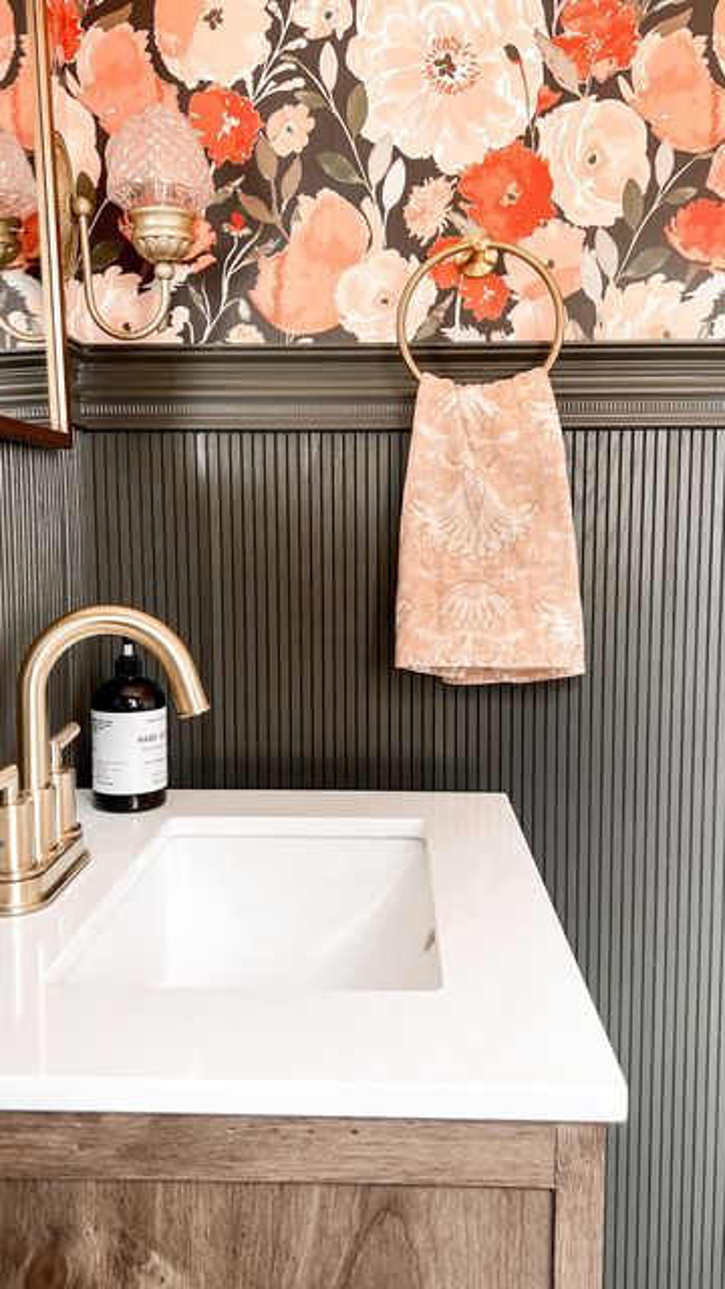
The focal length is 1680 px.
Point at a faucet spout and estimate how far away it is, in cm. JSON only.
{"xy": [71, 637], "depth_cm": 146.6}
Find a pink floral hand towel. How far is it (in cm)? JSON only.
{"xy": [488, 536], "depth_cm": 171.0}
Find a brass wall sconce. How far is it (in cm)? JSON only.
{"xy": [150, 204], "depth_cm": 164.2}
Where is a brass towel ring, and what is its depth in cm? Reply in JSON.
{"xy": [478, 270], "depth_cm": 172.9}
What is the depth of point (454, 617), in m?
1.702
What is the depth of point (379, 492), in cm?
179.9
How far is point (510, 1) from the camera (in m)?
1.734
